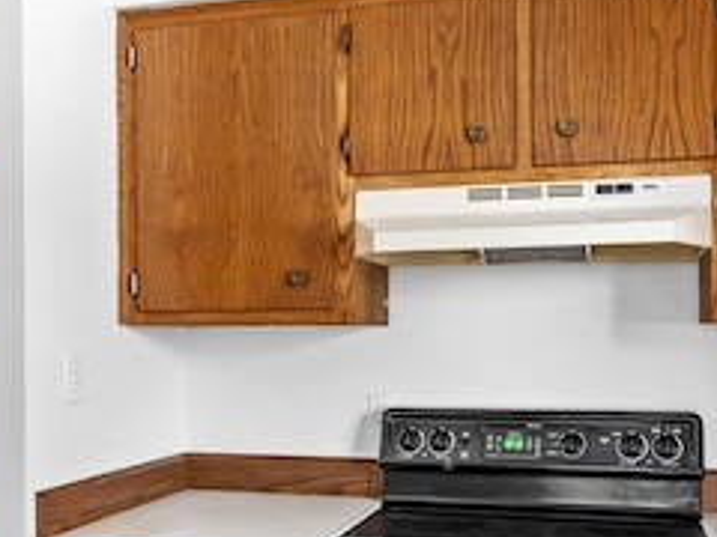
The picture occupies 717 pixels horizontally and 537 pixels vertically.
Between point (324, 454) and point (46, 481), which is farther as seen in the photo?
point (324, 454)

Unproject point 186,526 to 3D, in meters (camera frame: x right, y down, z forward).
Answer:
(-0.39, 0.59, 2.18)

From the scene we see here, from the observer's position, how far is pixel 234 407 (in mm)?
2676

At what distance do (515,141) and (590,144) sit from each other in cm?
17

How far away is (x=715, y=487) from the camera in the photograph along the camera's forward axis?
7.38ft

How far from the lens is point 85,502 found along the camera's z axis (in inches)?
86.8

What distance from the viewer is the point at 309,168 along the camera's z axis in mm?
2340

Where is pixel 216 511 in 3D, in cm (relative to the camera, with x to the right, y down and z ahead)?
(-35, 60, 235)

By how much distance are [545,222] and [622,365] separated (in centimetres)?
50

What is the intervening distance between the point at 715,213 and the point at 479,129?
0.55m

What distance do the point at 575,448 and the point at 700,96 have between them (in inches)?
33.7

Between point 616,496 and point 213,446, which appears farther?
point 213,446

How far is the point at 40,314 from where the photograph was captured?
2.13 meters

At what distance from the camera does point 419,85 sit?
2281 mm

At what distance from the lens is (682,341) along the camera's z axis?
2.31 meters

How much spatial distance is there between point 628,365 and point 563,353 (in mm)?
163

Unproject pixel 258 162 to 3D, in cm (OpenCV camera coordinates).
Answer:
(-24, -25, 238)

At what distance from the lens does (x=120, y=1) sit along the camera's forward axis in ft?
8.23

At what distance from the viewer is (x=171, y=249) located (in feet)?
7.99

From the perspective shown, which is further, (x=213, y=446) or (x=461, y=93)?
(x=213, y=446)

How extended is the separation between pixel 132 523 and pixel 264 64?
1.14m
